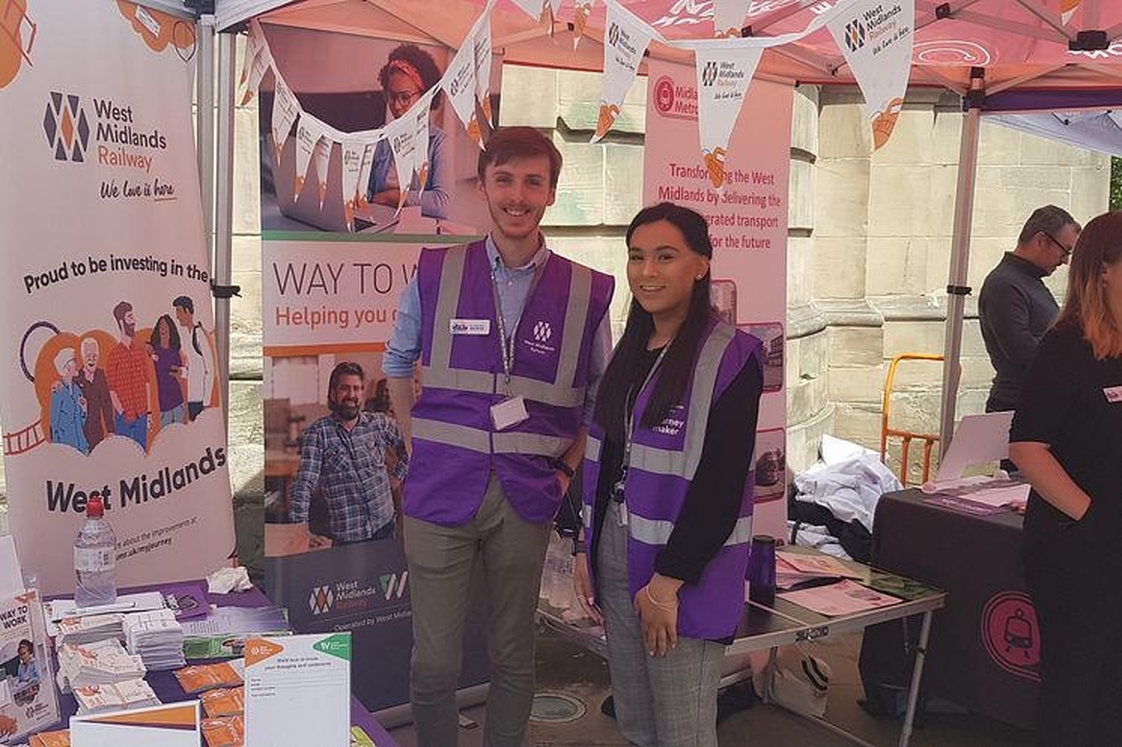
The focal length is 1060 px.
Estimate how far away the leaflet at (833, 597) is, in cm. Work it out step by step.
Endpoints: (779, 595), (901, 600)
Actual size: about 36.9 cm
Size in the image = sqrt((901 - 779)^2 + (600 - 595)^2) = 122 px
Distance from the camera = focal length * actual size / size in the image = 1060 * 36.9 / 122 = 320.6 cm
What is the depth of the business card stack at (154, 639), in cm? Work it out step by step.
Endpoints: (124, 639), (184, 639)
Actual size: about 10.9 cm
Size in the image = 184 - 124 = 60 px
Distance from the camera = focal length * actual size / size in the image = 1060 * 10.9 / 60 = 192.6 cm
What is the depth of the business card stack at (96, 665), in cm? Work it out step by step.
Endpoints: (57, 675), (143, 662)
Actual size: about 15.3 cm
Size in the image = sqrt((143 - 57)^2 + (675 - 662)^2) = 87 px
Distance from the camera = focal length * actual size / size in the image = 1060 * 15.3 / 87 = 186.4 cm
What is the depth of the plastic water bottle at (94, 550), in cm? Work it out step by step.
Endpoints: (94, 492), (94, 607)
Actual size: about 25.0 cm
Size in the image = 607 - 492 = 115 px
Distance from the camera = focal length * actual size / size in the image = 1060 * 25.0 / 115 = 230.4 cm
